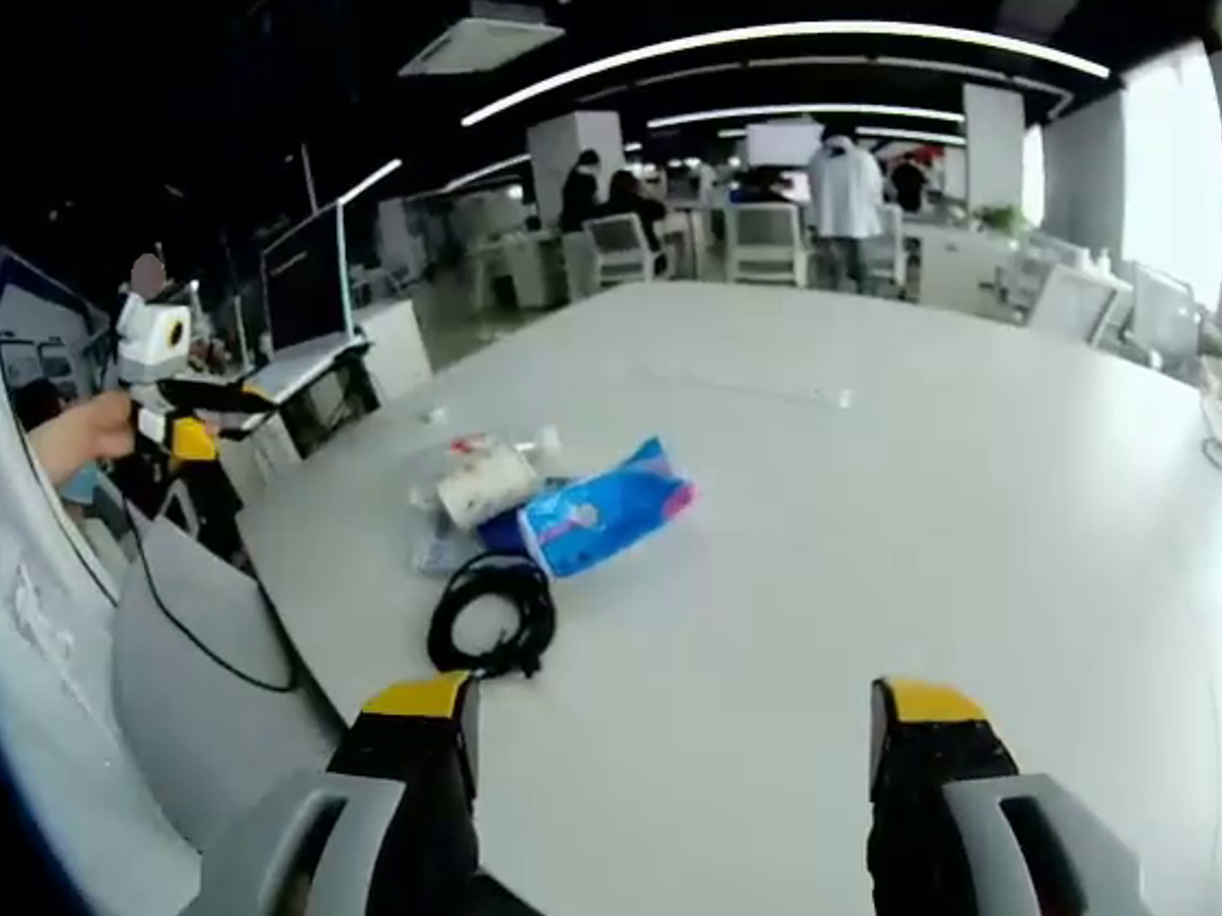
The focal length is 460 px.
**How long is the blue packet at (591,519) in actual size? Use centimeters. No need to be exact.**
approximately 13 cm

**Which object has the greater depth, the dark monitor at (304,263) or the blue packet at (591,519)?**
the dark monitor

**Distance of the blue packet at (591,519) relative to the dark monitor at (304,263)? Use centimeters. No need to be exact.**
approximately 74 cm

